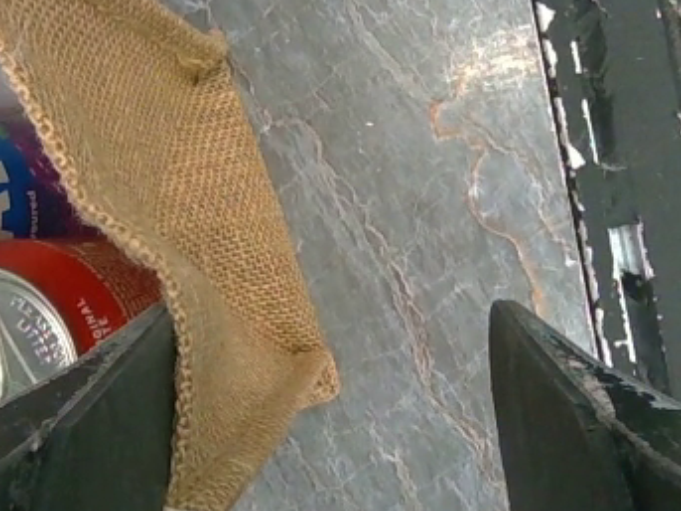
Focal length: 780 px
1. Let me know the depth of point (618, 241).
A. 47.1 cm
B. 26.0 cm
B.
2. Quick one: depth of point (406, 211)?
A. 52.0 cm
B. 14.5 cm
C. 27.4 cm
C.
3. Camera distance of point (235, 227)?
A. 11.3 cm
B. 16.9 cm
C. 25.3 cm
C.
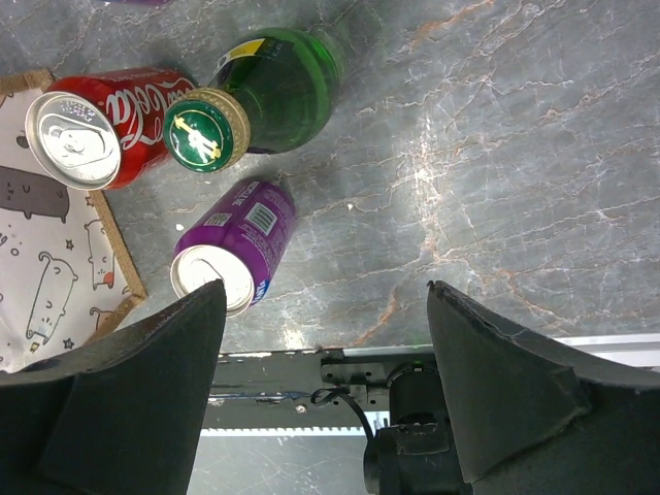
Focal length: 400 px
4. Let me know the depth of point (461, 212).
A. 21.7 cm
B. 33.0 cm
B.
5. Quick one: depth of point (277, 205)?
A. 30.9 cm
B. 7.2 cm
C. 14.9 cm
A.
6. Camera distance of point (15, 165)?
A. 63.6 cm
B. 29.1 cm
C. 13.3 cm
B.
